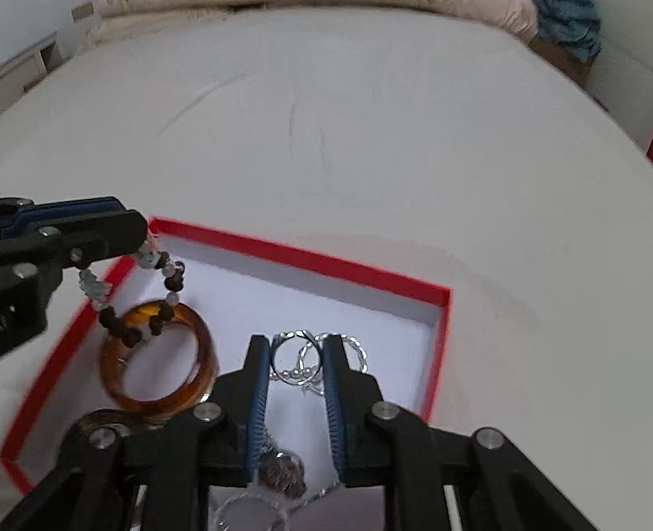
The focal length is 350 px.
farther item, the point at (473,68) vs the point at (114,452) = point at (473,68)
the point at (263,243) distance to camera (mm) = 200
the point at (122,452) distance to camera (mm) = 60
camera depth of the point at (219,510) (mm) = 136
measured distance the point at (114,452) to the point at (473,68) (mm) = 662
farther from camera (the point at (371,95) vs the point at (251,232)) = point at (371,95)
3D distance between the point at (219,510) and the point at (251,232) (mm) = 193
